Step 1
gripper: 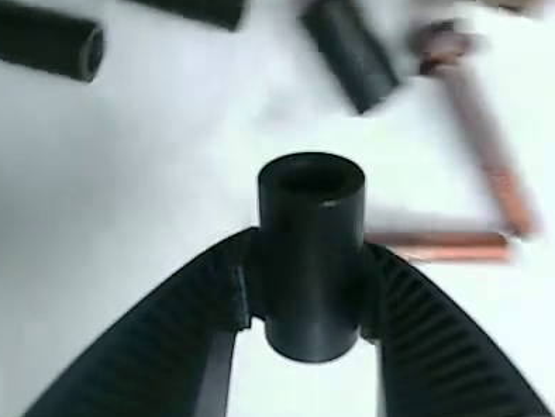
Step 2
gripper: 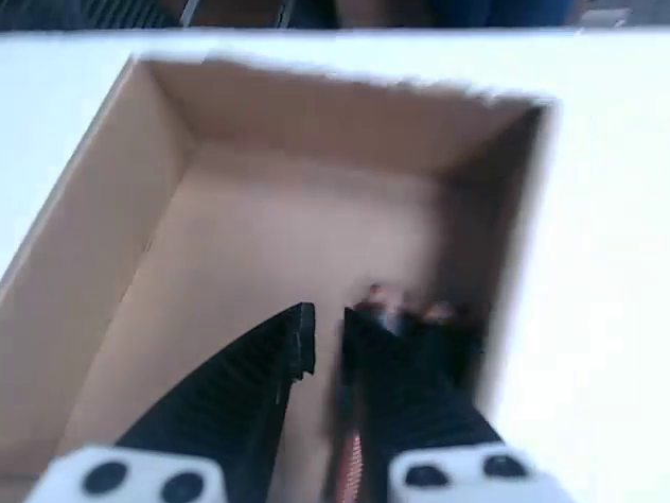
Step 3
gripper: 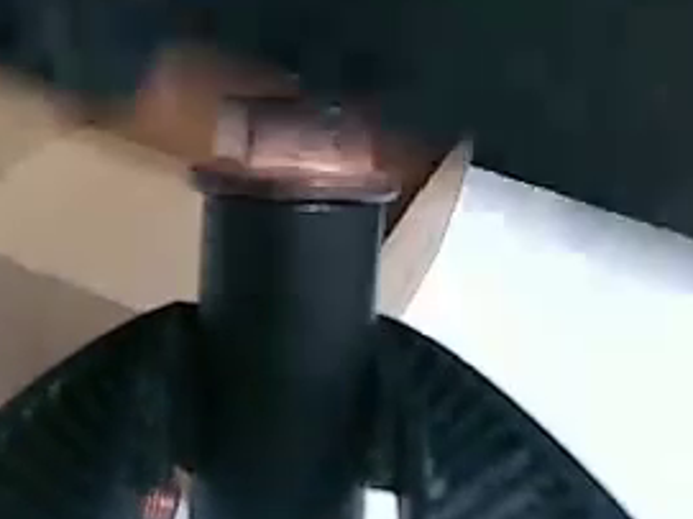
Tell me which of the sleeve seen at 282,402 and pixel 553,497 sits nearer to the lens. pixel 553,497
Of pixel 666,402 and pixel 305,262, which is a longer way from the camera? pixel 666,402
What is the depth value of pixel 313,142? 124 mm
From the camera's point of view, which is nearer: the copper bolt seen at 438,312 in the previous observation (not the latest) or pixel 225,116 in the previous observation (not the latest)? the copper bolt seen at 438,312 in the previous observation (not the latest)
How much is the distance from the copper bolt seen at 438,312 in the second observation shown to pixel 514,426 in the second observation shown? 47 mm
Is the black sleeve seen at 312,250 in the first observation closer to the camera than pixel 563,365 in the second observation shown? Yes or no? yes
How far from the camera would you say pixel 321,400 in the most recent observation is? 129 mm
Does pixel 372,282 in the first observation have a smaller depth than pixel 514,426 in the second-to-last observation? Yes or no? yes
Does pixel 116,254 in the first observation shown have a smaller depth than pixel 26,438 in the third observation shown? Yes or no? no
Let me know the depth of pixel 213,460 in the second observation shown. 82 mm
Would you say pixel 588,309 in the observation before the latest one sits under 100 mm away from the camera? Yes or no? no
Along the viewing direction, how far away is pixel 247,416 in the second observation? 93 mm
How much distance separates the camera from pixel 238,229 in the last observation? 125 mm
